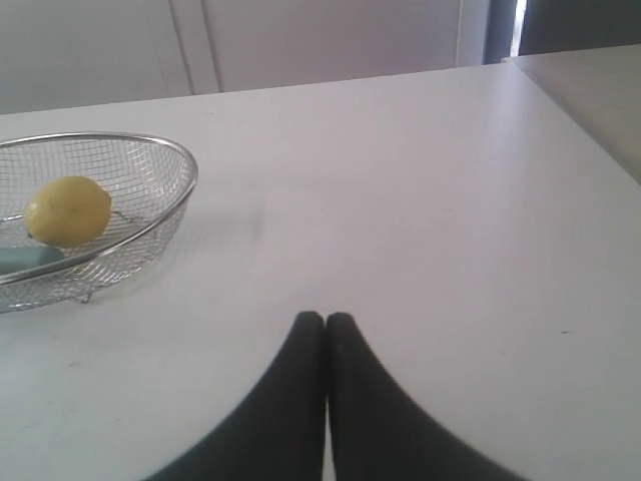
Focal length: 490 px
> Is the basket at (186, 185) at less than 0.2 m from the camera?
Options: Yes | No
No
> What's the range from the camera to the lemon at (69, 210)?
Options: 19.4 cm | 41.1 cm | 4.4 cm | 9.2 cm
41.1 cm
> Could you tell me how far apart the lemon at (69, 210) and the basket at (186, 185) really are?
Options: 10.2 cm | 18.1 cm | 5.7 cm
10.2 cm
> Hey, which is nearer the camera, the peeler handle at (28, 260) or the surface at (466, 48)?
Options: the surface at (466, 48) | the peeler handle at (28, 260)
the peeler handle at (28, 260)
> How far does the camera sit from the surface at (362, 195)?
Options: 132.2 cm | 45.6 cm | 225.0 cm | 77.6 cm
45.6 cm
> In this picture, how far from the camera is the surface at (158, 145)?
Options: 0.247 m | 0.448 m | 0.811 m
0.448 m
